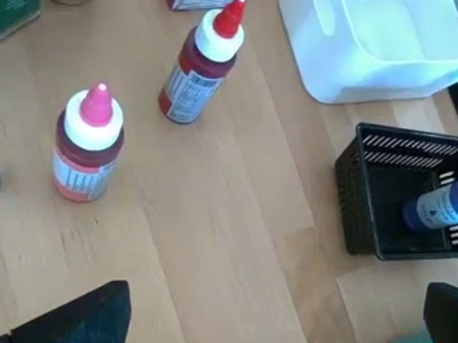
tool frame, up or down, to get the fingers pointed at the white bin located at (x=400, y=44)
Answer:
up
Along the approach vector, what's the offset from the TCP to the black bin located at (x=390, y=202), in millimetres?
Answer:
292mm
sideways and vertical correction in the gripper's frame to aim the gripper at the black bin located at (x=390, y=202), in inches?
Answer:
right 5.1in, down 2.5in
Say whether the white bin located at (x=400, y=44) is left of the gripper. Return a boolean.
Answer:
false
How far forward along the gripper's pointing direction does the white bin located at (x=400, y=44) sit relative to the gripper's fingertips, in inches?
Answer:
16.0in
